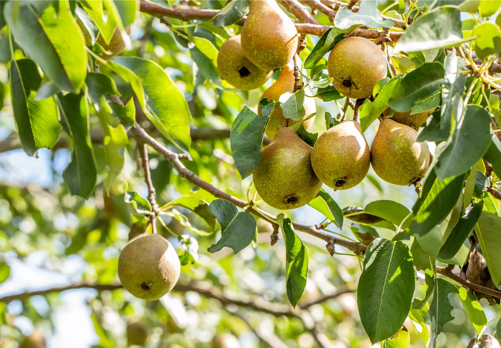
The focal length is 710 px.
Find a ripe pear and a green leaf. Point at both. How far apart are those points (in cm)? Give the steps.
Ripe pear: pixel (286, 171), depth ~ 59.3 cm
Green leaf: pixel (81, 146), depth ~ 57.8 cm
Difference across the image ~ 16.9 cm
Depth difference = 59.3 - 57.8 = 1.5 cm
Total distance = sqrt(difference across the image**2 + depth difference**2) = sqrt(16.9**2 + 1.5**2) = 17.0 cm
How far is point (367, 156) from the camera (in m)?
0.58
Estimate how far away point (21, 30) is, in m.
0.50
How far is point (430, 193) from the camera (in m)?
0.52
